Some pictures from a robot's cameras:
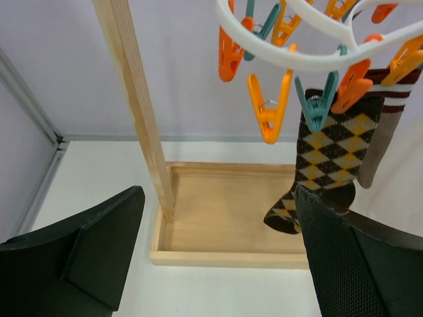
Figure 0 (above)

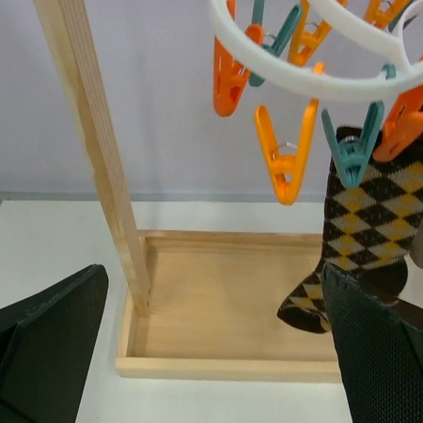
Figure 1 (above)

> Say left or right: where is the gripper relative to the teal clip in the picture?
Left
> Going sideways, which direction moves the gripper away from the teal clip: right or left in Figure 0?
Left
